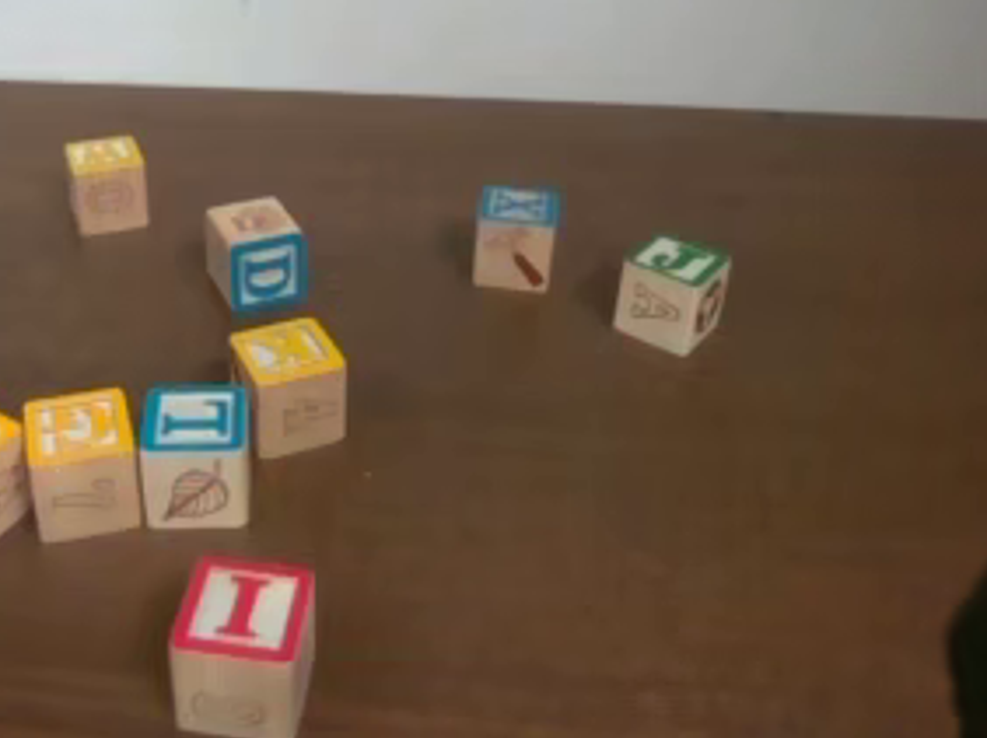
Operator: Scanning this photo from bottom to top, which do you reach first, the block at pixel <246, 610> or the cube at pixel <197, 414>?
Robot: The block
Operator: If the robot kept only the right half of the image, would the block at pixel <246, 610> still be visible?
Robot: No
